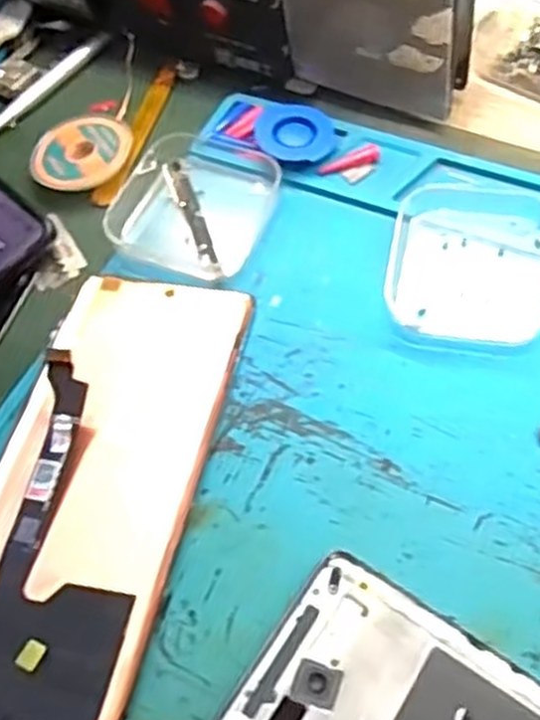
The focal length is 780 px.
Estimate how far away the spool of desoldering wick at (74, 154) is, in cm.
35.2
